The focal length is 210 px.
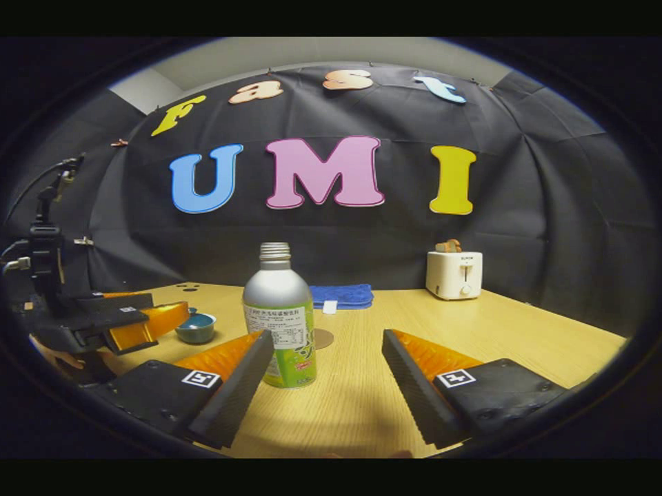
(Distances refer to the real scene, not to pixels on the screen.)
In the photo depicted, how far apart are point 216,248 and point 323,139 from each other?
0.587 m

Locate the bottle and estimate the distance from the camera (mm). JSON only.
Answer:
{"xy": [281, 315], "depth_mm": 173}

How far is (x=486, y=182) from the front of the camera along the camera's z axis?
0.581 m

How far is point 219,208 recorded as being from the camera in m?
0.674

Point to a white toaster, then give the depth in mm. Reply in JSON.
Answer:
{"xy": [454, 273], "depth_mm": 491}

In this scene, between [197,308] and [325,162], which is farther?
[325,162]

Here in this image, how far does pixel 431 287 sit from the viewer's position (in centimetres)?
59.5

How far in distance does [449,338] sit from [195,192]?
36.30 inches

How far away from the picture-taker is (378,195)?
0.635 meters

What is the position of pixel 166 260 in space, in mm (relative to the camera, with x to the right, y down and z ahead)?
(-678, 37, 648)

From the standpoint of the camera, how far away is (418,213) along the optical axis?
24.84 inches

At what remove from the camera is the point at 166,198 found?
604 mm

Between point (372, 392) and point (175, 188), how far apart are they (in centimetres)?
93.9

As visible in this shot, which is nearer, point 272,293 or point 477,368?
point 477,368

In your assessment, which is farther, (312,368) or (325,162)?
(325,162)

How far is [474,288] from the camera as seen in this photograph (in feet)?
1.548

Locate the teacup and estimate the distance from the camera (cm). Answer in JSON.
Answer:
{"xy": [196, 327], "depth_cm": 26.2}

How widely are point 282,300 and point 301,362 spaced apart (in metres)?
0.082

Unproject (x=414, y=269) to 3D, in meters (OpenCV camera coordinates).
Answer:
(0.282, 0.076, 0.661)

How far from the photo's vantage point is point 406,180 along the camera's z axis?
24.35 inches
